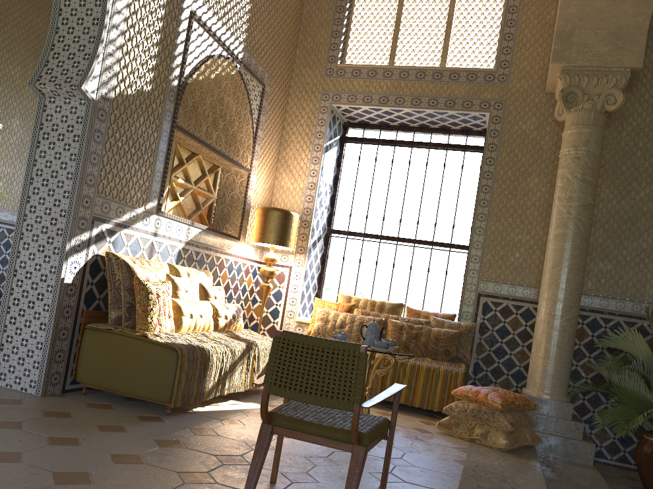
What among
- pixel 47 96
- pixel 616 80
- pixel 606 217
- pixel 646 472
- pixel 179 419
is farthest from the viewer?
pixel 606 217

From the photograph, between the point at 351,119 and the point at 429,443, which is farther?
the point at 351,119

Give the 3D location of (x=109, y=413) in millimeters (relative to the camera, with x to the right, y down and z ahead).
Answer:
(-2134, 1660, 5635)

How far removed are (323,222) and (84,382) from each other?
5975 millimetres

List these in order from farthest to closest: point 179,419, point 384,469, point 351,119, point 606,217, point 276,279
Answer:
1. point 351,119
2. point 276,279
3. point 606,217
4. point 179,419
5. point 384,469

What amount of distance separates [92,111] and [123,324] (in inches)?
89.4

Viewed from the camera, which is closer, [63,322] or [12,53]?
[63,322]

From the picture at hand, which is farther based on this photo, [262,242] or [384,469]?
[262,242]

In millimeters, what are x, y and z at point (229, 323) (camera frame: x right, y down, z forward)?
(-1336, 1099, 8010)

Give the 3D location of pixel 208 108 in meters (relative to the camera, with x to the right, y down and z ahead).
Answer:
(-1.67, -1.92, 8.36)

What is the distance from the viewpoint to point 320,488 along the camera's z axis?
4398mm

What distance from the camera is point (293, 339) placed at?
144 inches

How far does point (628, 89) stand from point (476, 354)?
4.71 m

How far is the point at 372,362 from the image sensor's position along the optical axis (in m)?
7.03

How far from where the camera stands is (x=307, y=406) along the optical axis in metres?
4.18

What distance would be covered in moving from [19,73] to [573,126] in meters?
10.0

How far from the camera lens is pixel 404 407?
880cm

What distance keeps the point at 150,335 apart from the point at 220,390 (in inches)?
46.7

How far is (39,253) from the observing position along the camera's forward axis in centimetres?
608

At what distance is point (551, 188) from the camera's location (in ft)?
31.2

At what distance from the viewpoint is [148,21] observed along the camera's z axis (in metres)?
6.90

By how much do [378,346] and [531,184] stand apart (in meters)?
4.73

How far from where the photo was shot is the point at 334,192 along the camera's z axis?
1156 cm
